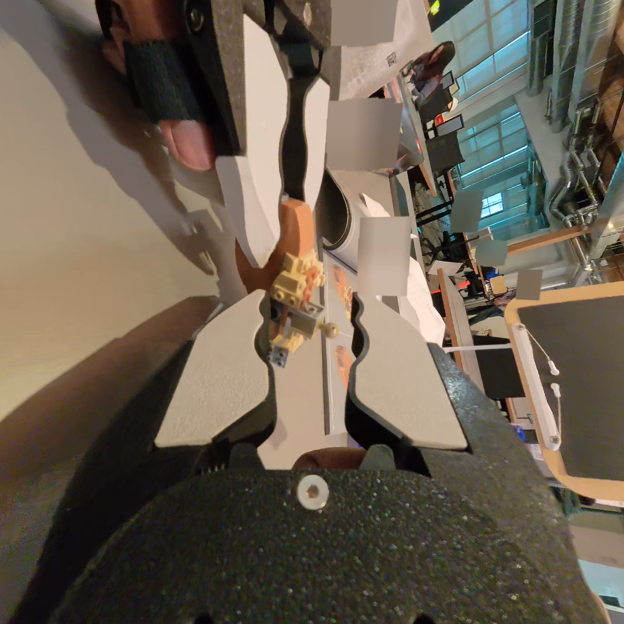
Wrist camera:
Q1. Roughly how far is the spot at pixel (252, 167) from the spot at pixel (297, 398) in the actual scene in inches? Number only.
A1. 6.3

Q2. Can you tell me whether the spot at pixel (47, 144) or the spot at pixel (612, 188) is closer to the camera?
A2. spot at pixel (47, 144)

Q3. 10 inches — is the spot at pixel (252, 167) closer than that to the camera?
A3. yes

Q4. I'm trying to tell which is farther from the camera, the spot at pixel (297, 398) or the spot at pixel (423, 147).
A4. spot at pixel (423, 147)

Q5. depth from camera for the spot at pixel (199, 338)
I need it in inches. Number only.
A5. 3.7

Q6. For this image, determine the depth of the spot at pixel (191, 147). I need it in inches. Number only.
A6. 4.1

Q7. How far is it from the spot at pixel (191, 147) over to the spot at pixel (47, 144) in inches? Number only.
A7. 2.7

